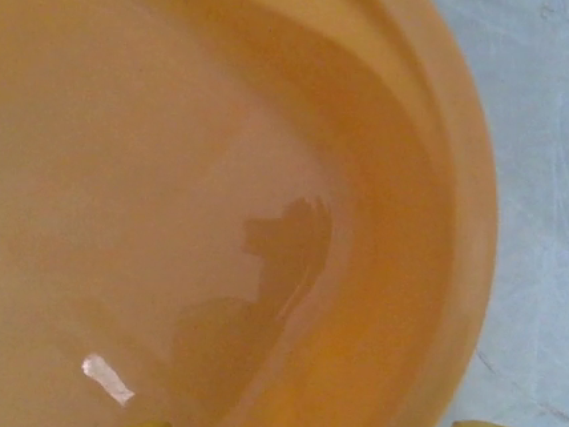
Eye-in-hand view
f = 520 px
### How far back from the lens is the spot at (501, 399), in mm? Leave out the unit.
127

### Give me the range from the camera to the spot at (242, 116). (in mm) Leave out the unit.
133

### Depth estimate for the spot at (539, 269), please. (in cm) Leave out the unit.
12.8

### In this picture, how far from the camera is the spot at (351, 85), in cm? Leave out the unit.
12.6

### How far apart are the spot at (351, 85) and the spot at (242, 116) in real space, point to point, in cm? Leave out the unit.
2.8

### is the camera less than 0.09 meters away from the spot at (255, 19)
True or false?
false

